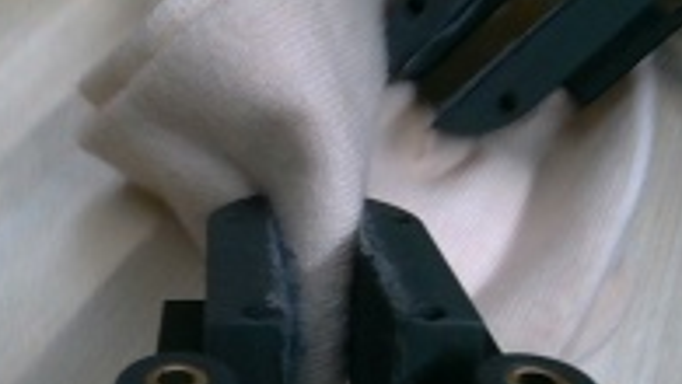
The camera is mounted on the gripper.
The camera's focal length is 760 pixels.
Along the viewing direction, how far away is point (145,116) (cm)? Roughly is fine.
~9 centimeters
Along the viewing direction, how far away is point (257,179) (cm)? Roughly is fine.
~9 centimeters
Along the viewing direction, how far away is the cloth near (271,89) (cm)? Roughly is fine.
~8 centimeters
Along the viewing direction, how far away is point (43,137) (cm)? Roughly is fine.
~12 centimeters
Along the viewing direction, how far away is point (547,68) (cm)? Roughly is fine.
~10 centimeters
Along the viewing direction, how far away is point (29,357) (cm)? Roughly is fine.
~10 centimeters
